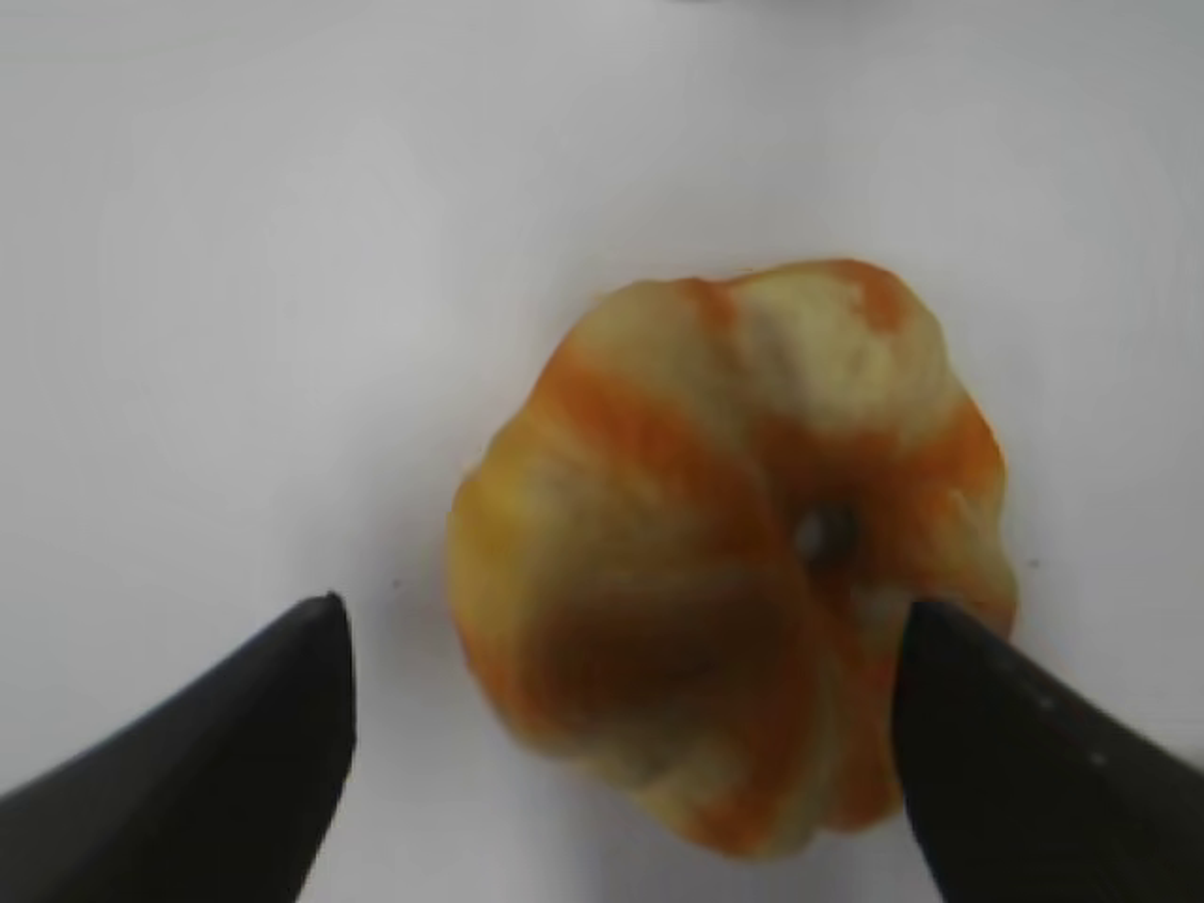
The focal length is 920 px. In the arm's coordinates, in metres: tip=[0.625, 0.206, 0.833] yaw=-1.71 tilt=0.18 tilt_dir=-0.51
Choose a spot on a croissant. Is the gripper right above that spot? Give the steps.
Croissant: at (734, 554)
Going straight down, the gripper lands at: (617, 632)
Offset right in the picture ≈ 0.018 m
Offset up in the picture ≈ 0.012 m
Picture right, in the arm's axes = (cos(yaw), sin(yaw)) = (cos(-1.71), sin(-1.71)) = (-0.139, -0.990)
Picture up, in the arm's axes = (-sin(yaw), cos(yaw)) = (0.990, -0.139)
Move = offset right × picture right + offset up × picture up = 0.018 × (-0.139, -0.990) + 0.012 × (0.990, -0.139) = (0.009, -0.019) m
Goal = tip + move = (0.625, 0.206) + (0.009, -0.019) = (0.634, 0.187) m
Distance to move = √(0.009² + (-0.019)²) = 0.021 m
Lined up (within 0.02 m)? 0.021 ≥ 0.02, so no
